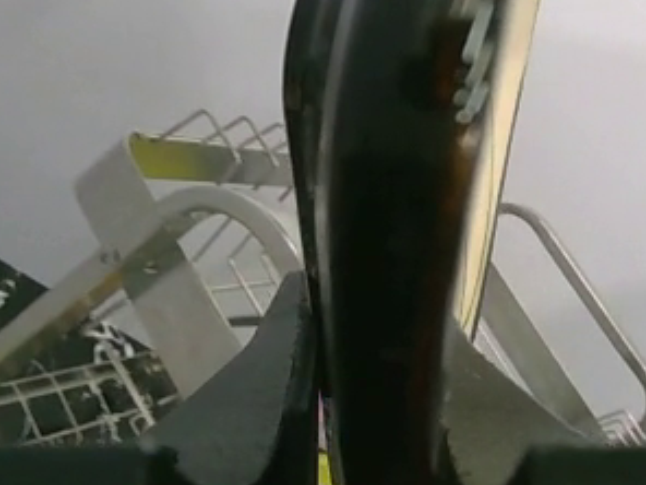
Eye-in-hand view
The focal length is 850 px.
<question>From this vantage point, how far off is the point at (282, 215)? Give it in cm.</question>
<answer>Looks like 27.2 centimeters.</answer>
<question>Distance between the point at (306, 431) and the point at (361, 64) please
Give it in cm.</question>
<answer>About 4.4 centimeters apart.</answer>
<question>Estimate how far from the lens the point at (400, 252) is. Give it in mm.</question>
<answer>It's roughly 87 millimeters from the lens.</answer>
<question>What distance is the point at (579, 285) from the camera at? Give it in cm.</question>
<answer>Its depth is about 59.0 centimeters.</answer>
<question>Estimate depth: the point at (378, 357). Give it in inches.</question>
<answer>Roughly 3.6 inches.</answer>
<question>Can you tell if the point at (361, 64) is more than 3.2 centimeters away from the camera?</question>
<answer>yep</answer>
